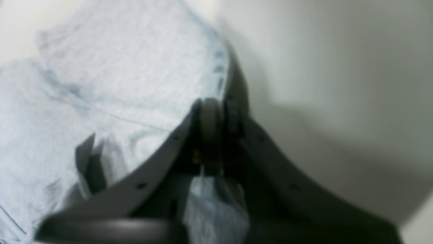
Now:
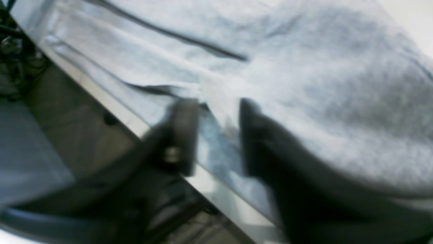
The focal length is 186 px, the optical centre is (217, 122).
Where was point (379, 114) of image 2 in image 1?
out of view
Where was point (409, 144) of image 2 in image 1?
out of view
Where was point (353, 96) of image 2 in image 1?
out of view
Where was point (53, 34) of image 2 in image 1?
out of view
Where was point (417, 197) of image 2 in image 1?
out of view
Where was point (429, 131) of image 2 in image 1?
out of view
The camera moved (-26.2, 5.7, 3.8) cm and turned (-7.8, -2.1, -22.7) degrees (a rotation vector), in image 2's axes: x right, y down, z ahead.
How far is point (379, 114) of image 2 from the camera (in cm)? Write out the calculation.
Match in image 1: out of view, so can't triangulate
Depth by eye ≈ 12.3 cm
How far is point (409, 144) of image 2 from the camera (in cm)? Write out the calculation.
Match in image 1: out of view, so can't triangulate
Depth by eye ≈ 11.7 cm
